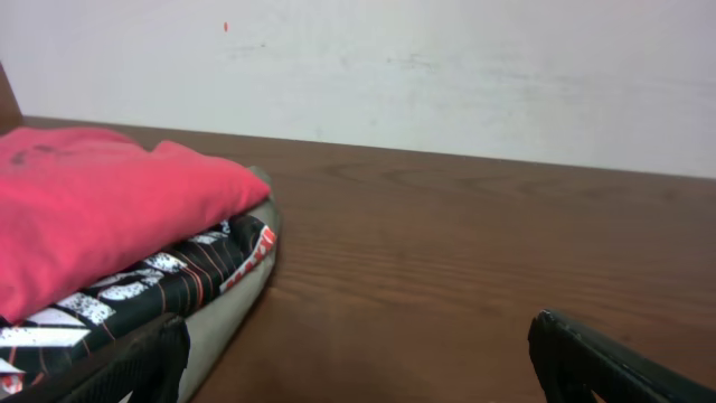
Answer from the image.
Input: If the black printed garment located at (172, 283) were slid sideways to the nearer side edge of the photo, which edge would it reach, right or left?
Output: Left
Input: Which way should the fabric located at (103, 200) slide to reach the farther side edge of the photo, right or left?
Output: Right
